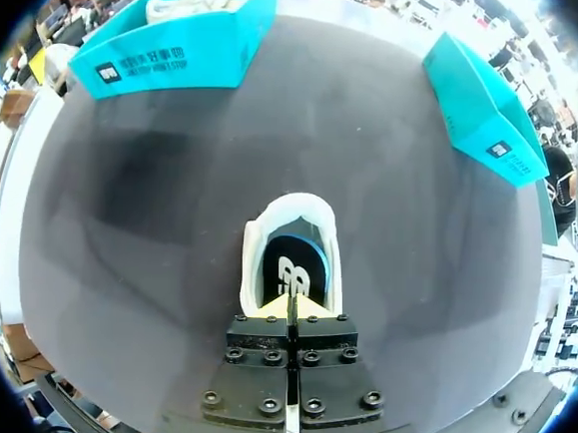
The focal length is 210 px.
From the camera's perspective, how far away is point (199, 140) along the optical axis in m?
0.261

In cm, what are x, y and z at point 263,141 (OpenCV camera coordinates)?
(-3.5, -10.1, 26.8)

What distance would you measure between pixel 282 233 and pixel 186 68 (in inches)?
11.79

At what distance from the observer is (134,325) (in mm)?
200

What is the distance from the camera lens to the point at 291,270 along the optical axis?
15.0 cm

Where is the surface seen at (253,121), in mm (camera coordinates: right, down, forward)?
(-51, -135, 274)

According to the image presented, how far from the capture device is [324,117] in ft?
0.940

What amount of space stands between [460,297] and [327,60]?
0.499 m

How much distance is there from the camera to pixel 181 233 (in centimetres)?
23.4

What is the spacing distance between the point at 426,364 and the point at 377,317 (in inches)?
6.11

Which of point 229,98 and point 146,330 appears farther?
point 229,98

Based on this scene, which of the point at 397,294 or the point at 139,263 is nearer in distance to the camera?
the point at 139,263

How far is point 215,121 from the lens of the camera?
269mm

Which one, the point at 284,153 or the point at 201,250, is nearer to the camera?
the point at 201,250

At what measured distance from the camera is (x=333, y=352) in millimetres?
65

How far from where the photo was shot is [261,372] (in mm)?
56

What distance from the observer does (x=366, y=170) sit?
0.903 ft

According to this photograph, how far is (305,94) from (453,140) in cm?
30.3

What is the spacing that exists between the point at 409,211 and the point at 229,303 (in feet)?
0.896

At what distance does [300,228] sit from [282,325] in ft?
0.232

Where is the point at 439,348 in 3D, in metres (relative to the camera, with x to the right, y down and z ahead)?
(0.251, 0.221, 0.230)
